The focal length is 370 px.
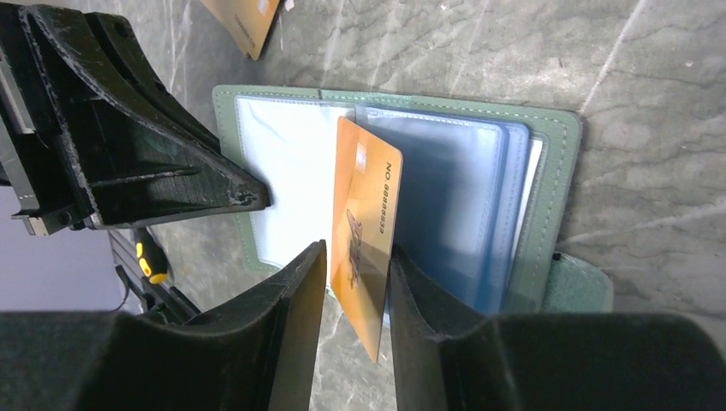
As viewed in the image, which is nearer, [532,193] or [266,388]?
[266,388]

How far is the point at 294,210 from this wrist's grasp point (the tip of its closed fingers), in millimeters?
55

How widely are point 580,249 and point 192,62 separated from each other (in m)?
0.269

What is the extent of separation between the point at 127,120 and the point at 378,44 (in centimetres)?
12.7

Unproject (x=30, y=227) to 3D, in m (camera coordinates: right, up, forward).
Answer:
(-0.155, -0.011, 0.167)

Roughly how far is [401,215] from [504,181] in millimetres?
42

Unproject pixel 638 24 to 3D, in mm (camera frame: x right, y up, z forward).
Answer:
(64, 43, 88)

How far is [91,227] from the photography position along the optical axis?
0.185m

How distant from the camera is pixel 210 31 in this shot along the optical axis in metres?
0.234

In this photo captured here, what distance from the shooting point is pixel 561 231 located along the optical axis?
0.111 m

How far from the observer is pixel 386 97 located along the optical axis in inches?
5.71

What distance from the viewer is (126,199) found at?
18.9 centimetres

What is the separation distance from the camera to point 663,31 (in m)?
0.085

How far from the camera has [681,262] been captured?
9.2 cm

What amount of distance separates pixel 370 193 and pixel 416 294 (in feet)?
0.153

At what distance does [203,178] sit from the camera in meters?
0.186

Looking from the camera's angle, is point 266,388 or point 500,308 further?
point 500,308

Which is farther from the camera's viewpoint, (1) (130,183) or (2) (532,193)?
(1) (130,183)

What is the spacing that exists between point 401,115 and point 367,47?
37 mm

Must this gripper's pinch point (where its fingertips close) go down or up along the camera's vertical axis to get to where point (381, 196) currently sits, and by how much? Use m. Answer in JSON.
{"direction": "up", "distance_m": 0.021}

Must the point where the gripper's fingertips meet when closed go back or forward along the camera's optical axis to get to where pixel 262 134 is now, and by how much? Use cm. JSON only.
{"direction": "forward", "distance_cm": 3.0}

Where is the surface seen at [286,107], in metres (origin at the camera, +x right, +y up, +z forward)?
(-0.037, 0.043, 0.165)

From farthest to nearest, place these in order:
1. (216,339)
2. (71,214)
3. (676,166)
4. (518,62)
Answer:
(71,214), (518,62), (676,166), (216,339)

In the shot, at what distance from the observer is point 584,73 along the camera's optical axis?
9.8 cm

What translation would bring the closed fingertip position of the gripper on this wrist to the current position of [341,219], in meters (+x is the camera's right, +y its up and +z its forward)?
(-0.006, 0.012, 0.003)

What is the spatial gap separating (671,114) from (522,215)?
0.043 meters

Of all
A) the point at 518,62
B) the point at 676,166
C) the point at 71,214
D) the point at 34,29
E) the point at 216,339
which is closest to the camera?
the point at 216,339
